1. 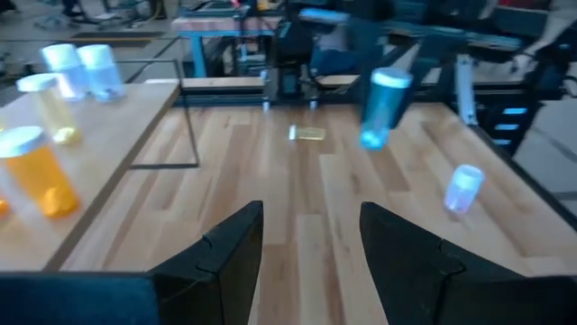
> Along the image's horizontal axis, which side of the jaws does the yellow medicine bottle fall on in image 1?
left
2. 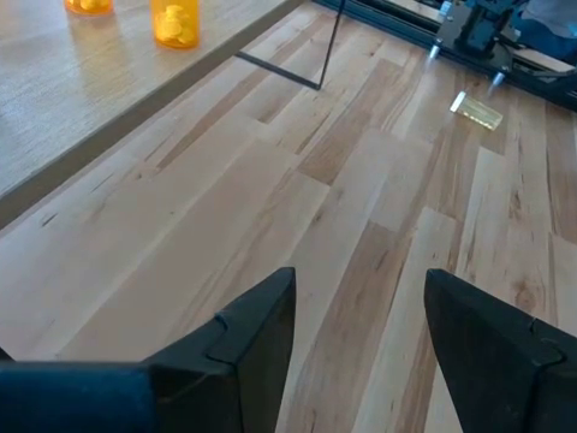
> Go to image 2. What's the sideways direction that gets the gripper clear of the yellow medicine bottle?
right
